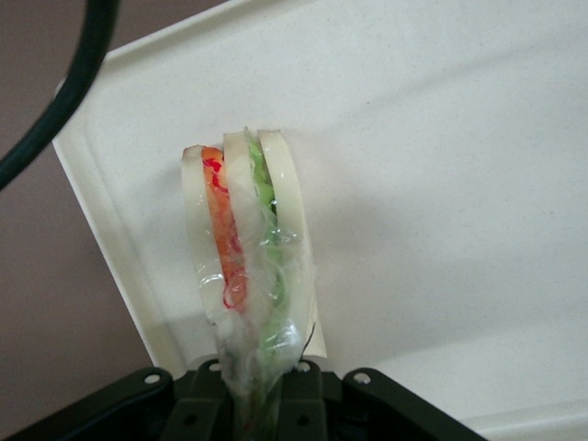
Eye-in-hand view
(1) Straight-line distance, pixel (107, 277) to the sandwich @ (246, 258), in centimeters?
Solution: 12.1 cm
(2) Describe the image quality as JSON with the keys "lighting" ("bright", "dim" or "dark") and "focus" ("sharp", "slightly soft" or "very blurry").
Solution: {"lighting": "dim", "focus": "slightly soft"}
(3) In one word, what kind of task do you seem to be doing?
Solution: Grasping
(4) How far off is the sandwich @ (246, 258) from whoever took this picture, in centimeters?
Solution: 13.8 cm
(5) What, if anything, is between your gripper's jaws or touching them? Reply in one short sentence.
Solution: A sandwich in clear plastic wrap is between the jaws.
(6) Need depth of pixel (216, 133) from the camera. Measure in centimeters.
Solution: 18.1 cm
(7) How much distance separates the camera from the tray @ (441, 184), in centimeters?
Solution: 17.5 cm
